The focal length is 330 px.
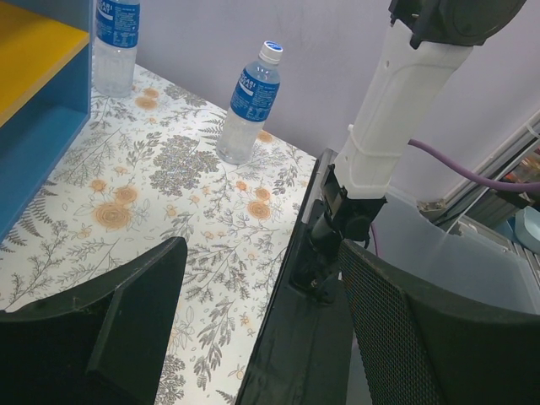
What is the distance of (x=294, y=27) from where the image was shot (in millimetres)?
613

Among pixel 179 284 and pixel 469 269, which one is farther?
pixel 469 269

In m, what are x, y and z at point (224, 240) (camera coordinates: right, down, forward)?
(-0.055, 0.050, 0.474)

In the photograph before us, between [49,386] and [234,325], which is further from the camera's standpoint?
[234,325]

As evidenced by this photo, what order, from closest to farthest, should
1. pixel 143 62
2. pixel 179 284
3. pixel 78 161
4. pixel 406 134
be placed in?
1. pixel 179 284
2. pixel 406 134
3. pixel 78 161
4. pixel 143 62

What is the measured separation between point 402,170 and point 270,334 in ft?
1.649

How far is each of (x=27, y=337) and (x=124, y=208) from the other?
0.423 metres

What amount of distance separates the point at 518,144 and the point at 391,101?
17.30 inches

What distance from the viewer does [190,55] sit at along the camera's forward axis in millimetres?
695

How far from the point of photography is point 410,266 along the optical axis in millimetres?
591

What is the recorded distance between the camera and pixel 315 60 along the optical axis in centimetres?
64.0

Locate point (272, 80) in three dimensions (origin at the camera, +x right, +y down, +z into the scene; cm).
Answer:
(1.3, -18.8, 49.6)

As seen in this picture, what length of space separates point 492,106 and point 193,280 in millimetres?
601

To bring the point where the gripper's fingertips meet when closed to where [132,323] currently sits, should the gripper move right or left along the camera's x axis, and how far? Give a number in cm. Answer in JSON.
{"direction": "left", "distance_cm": 3.5}

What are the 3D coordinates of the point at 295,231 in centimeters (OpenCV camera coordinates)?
(5.3, 4.3, 54.4)

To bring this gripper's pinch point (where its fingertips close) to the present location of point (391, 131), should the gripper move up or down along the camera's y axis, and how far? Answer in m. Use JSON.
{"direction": "up", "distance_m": 0.096}

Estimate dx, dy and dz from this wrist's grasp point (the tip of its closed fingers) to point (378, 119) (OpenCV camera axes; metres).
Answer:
(0.119, -0.106, 0.188)

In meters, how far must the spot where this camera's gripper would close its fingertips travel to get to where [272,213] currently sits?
0.400

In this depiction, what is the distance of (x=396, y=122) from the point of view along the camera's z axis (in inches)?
13.27

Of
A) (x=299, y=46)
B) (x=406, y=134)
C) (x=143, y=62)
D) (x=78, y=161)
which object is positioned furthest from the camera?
(x=143, y=62)

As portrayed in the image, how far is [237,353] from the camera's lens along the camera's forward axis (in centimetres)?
37.3

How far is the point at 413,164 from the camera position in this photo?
28.21 inches

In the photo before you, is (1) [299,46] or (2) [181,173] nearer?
(2) [181,173]

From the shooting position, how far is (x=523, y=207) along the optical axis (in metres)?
0.921

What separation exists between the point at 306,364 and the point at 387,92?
0.317 m

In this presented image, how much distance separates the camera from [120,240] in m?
0.414
